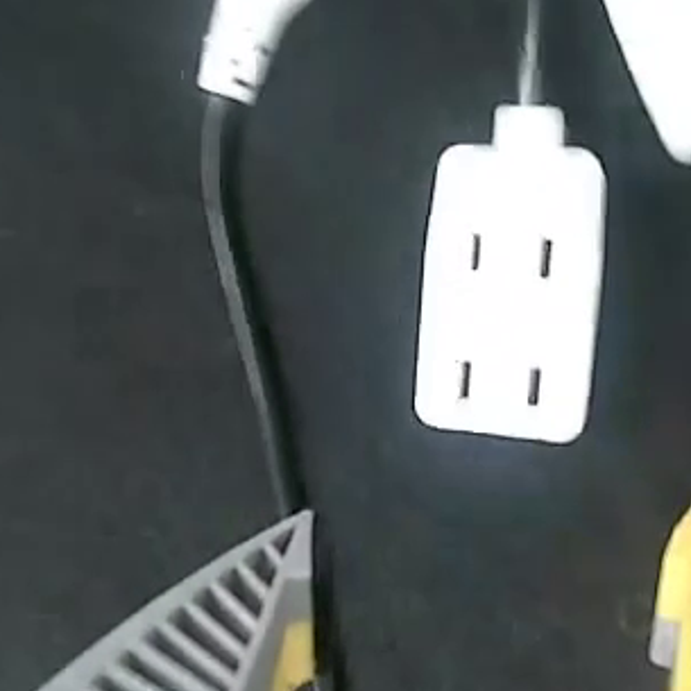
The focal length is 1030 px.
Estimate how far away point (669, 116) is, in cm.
17.1
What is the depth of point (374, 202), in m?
0.199
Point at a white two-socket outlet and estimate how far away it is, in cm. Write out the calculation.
Location: (510, 295)
Opposite edges: (497, 432), (528, 108)
Size in the image = √((528 - 497)² + (432 - 108)²) = 325 px
Actual size ≈ 5.6 cm
Distance = focal length × actual size / size in the image = 1030 × 5.6 / 325 = 17.7 cm
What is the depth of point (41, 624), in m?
0.222
